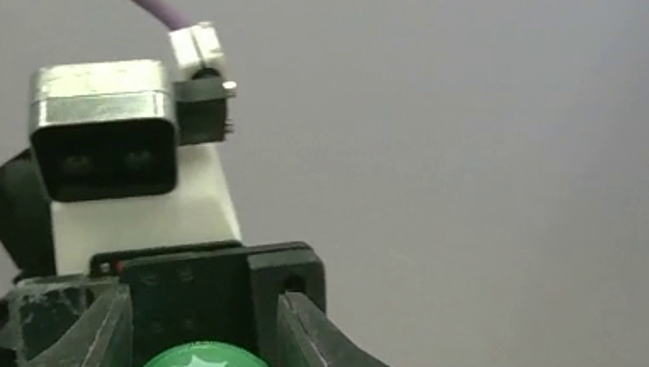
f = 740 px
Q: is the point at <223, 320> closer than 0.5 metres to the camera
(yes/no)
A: yes
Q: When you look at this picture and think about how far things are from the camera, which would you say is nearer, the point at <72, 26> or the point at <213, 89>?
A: the point at <213, 89>
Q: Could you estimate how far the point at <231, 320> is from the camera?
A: 0.231 metres
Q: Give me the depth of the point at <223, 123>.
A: 0.232 metres
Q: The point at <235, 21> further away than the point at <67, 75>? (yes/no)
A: yes
